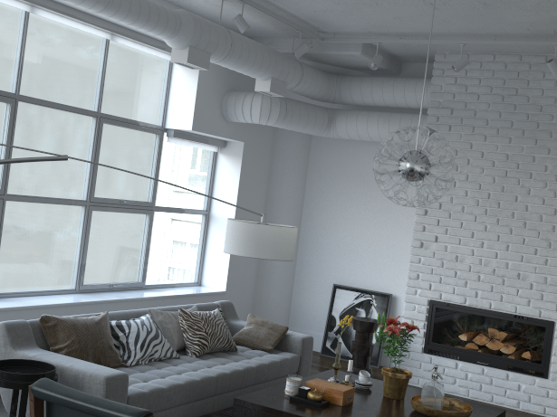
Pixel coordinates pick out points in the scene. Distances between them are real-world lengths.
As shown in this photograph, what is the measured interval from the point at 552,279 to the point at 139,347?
3.76m

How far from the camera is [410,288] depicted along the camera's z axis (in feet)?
25.4

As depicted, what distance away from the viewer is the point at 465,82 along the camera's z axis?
24.8 ft

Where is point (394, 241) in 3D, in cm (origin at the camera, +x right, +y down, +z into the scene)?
(123, 35, 847)

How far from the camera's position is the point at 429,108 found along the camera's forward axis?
7.71m

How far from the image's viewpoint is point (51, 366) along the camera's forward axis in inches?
180

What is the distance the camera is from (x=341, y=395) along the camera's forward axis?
4.95 m

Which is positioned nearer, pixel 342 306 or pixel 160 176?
pixel 342 306

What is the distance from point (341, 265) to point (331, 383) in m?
3.68

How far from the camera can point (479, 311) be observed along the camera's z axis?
7.39 meters

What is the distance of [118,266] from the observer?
27504 millimetres

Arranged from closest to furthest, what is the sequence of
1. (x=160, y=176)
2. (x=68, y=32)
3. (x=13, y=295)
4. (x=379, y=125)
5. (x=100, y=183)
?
(x=13, y=295)
(x=379, y=125)
(x=68, y=32)
(x=100, y=183)
(x=160, y=176)

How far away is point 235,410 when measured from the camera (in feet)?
15.9

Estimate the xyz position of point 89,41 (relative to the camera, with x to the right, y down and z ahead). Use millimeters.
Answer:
(-6085, -5391, 25878)

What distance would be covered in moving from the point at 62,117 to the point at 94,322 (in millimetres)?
20189

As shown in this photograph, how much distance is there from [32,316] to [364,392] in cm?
258

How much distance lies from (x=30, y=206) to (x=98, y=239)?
363cm

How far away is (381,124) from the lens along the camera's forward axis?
8.08m

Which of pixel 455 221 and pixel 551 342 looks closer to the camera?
pixel 551 342

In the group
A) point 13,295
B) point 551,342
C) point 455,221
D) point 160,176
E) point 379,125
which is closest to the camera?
point 13,295

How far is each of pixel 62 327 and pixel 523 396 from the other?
4207 mm

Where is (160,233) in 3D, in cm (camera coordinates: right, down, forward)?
(-619, 133, 4241)

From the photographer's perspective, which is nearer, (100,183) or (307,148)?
(307,148)
